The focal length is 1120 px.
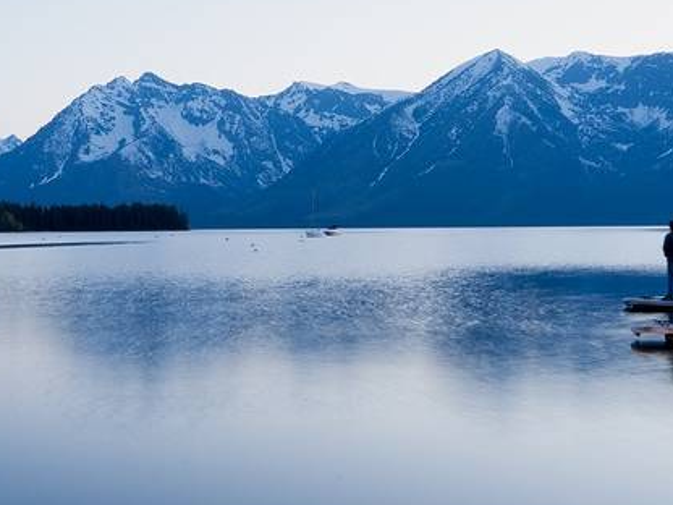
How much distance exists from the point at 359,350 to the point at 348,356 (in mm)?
1686

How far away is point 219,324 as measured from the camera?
45.2 m

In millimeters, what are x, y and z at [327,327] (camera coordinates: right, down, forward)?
(-339, 2863, 43401)

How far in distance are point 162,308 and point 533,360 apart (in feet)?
85.2

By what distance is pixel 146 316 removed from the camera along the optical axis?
162ft

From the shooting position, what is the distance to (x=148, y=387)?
92.3 ft

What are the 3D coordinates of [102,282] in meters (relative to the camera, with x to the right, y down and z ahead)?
(-16.10, 2.01, 78.40)

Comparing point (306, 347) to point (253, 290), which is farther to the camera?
point (253, 290)

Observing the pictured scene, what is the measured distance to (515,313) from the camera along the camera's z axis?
163ft

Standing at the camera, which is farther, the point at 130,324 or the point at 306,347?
the point at 130,324

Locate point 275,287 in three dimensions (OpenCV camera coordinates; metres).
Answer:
(-3.91, 2.21, 72.92)

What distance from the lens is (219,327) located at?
43815 millimetres

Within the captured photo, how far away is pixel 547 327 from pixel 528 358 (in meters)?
10.1

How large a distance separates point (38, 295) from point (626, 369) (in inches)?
1664

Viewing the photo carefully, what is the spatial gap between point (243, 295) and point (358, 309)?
13693mm

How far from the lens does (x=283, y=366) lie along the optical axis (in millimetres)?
31998

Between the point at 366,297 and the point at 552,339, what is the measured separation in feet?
80.9

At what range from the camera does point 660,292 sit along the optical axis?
2643 inches

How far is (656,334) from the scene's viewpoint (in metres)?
37.4

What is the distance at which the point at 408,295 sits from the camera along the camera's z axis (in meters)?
63.9

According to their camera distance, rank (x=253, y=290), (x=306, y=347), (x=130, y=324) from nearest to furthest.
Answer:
(x=306, y=347) → (x=130, y=324) → (x=253, y=290)

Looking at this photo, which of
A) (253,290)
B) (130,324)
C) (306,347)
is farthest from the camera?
(253,290)

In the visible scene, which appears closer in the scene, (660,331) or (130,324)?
(660,331)
